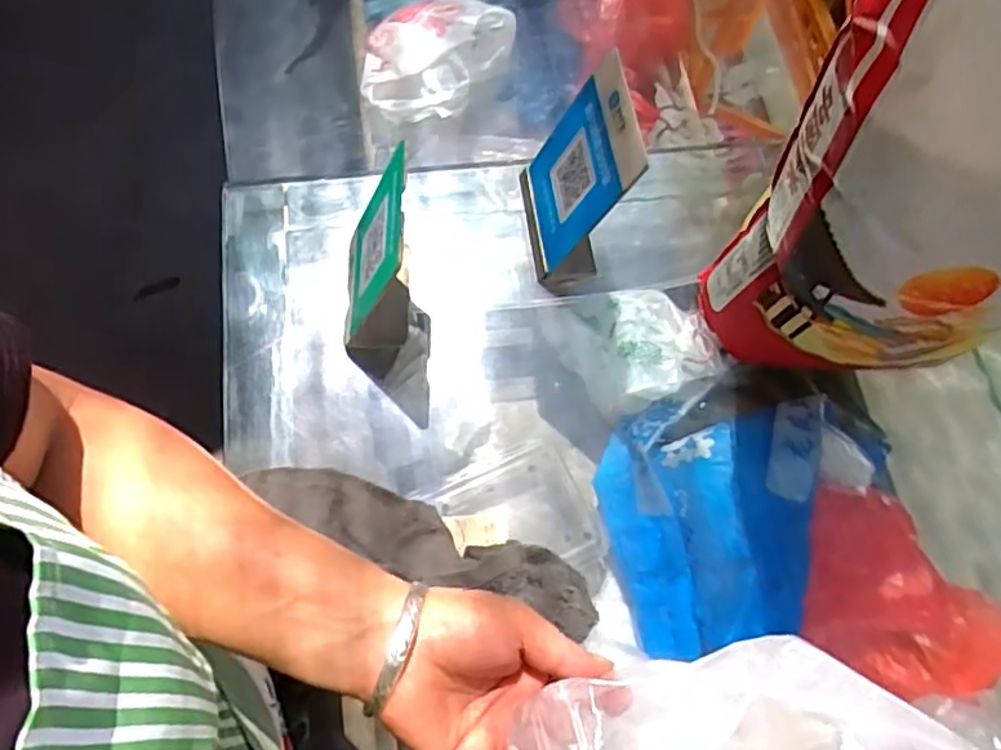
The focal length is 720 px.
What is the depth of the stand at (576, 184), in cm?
62.8
